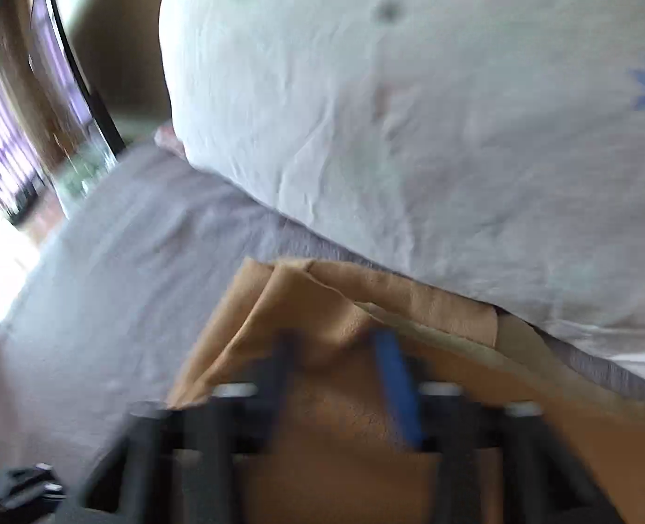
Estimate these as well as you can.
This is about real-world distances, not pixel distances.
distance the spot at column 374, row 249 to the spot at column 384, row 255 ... 0.7 cm.
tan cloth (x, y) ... column 339, row 475
